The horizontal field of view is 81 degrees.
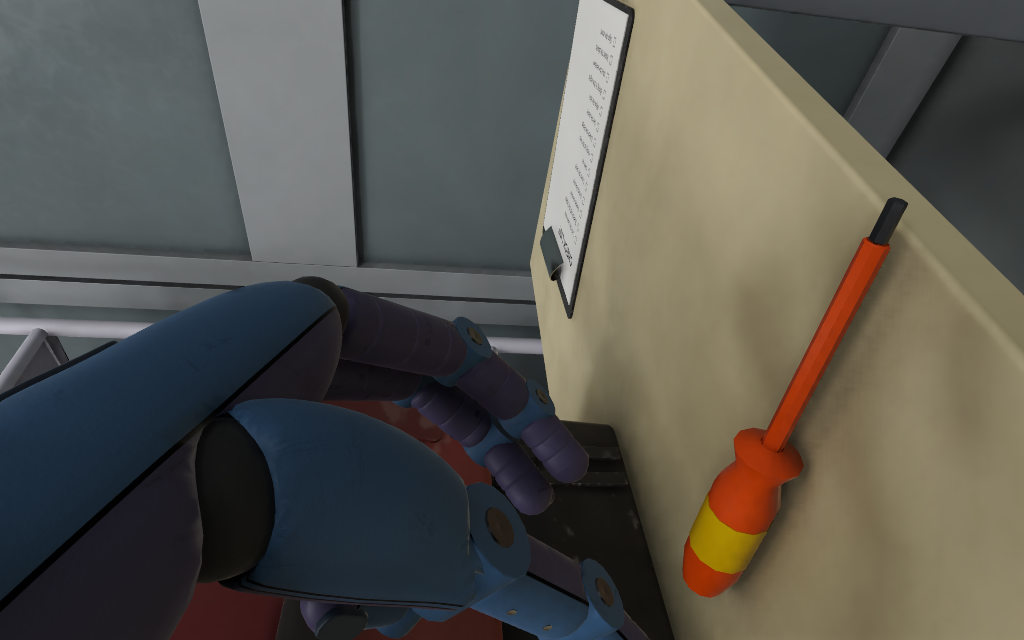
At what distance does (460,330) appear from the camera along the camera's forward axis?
0.580 feet

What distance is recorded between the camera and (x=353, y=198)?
3.758 ft

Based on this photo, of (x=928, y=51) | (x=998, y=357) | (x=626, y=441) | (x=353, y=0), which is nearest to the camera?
(x=998, y=357)

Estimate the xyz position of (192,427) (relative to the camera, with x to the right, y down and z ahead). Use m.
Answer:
(-0.042, 0.014, 0.079)

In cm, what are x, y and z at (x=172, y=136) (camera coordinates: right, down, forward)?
(-59.6, -32.2, 105.4)

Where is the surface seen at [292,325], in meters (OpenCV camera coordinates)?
(-0.040, 0.001, 0.108)

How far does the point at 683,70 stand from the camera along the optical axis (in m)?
0.404

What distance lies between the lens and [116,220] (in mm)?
1163

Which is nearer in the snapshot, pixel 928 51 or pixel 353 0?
pixel 353 0

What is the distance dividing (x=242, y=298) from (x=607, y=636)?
0.361 feet

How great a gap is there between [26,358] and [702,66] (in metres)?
1.198

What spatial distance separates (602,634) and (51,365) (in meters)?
1.338

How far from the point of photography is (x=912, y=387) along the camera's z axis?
20.4cm

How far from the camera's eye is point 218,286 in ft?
4.197

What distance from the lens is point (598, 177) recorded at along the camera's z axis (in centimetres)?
58.7

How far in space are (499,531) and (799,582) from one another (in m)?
0.201

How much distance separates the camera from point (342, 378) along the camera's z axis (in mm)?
159

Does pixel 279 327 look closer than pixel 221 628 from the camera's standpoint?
Yes

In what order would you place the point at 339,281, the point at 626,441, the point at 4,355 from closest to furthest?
the point at 626,441 < the point at 339,281 < the point at 4,355

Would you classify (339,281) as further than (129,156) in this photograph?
Yes

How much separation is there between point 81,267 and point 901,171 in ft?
5.316

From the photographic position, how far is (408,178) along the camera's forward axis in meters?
1.145

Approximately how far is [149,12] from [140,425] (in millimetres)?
1094
